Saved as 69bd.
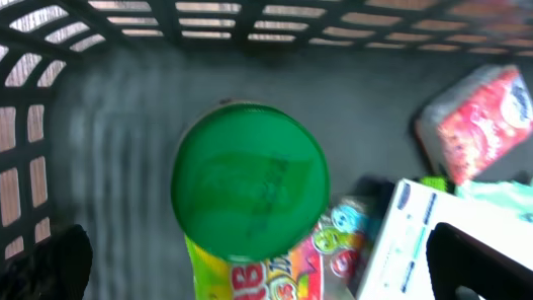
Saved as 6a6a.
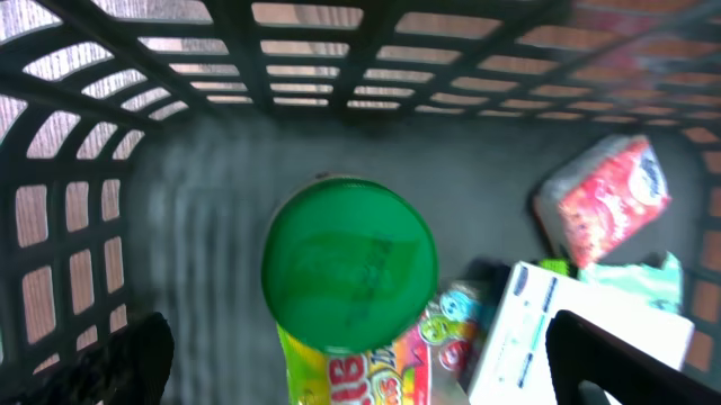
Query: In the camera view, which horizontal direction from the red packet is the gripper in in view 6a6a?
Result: left
